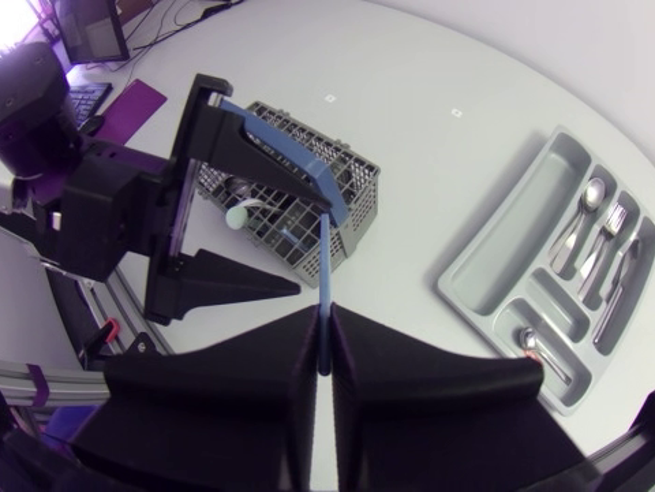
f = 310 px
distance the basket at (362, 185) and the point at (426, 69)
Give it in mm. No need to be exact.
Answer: My estimate is 385 mm.
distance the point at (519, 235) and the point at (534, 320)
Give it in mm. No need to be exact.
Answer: My estimate is 128 mm.
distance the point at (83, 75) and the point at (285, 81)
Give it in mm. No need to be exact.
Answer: My estimate is 1044 mm.
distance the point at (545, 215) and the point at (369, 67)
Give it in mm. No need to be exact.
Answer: My estimate is 433 mm.
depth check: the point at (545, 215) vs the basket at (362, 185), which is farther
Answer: The point at (545, 215), by depth.
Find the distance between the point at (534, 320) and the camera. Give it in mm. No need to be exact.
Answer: Maybe 339 mm.
